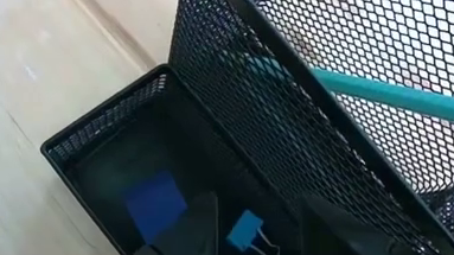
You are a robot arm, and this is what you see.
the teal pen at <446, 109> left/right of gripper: right
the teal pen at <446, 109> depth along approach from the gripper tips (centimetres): 1.0
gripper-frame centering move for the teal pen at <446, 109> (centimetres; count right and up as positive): [5.0, 2.7]
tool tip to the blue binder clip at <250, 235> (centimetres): 5.9
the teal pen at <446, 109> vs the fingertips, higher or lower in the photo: higher
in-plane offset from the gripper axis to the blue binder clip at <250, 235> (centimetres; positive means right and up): [-0.3, -3.8]
